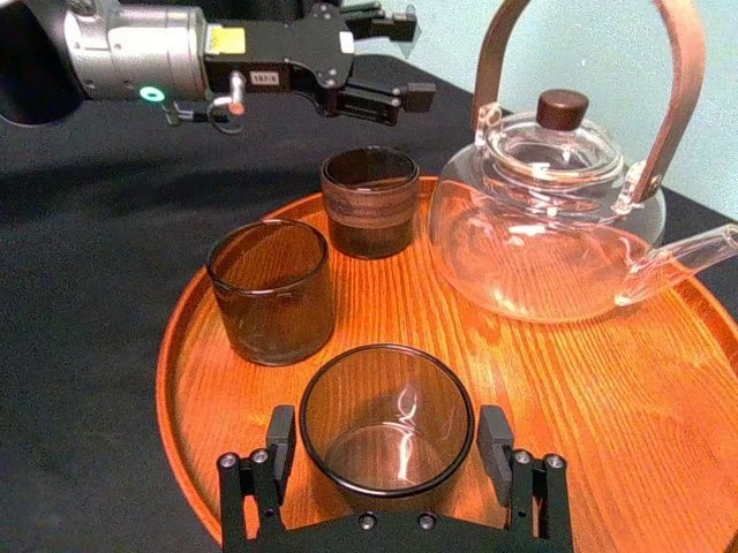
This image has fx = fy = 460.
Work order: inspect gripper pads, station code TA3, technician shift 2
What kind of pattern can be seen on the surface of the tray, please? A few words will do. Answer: Wood grain lines
Which is the more faraway one, the spot at pixel (498, 194) or the spot at pixel (36, 142)? Answer: The spot at pixel (36, 142) lies farther out.
What's the distance between the spot at pixel (36, 142) and the spot at pixel (708, 179)? Answer: They're about 702 millimeters apart.
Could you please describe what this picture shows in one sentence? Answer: A gripper is positioned around a dark glass cup on a round wooden tray that also holds two more cups and a clear teapot, with another robot arm in the background.
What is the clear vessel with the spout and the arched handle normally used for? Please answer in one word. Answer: Brewing
Give me the range from the camera to the tray located at (645, 380). Answer: 247 millimeters.
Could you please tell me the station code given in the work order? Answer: The station code in the work order is TA3.
